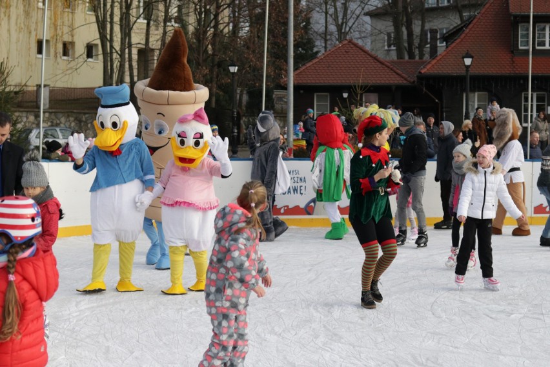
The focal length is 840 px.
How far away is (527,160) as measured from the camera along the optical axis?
13.4 m

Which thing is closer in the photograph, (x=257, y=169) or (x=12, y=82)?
(x=257, y=169)

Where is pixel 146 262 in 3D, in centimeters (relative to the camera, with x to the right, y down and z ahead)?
(-142, 88, 930)

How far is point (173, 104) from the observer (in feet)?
29.0

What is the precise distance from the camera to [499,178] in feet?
24.9

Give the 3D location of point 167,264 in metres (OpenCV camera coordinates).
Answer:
(-1.15, 0.86, 8.95)

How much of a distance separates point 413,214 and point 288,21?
8.26 meters

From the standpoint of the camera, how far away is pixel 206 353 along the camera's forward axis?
188 inches

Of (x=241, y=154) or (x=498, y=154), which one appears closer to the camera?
(x=498, y=154)

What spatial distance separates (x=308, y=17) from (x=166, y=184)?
31030 mm

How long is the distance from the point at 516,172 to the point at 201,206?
5.56 m

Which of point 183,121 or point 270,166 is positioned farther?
point 270,166

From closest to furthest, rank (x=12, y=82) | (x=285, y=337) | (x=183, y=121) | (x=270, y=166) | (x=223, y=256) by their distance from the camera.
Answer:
(x=223, y=256) < (x=285, y=337) < (x=183, y=121) < (x=270, y=166) < (x=12, y=82)

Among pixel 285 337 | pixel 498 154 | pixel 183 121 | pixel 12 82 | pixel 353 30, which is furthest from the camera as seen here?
pixel 353 30

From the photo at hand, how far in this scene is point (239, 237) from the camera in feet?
15.9

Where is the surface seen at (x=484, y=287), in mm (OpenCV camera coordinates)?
(1958, 974, 7848)

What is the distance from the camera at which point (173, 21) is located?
31703 millimetres

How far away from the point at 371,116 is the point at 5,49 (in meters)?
22.0

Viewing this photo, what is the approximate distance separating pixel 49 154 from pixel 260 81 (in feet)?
72.9

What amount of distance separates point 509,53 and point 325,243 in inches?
948

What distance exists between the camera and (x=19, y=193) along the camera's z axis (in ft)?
22.9

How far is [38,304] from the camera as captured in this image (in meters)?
4.56

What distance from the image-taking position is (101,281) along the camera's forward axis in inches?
299
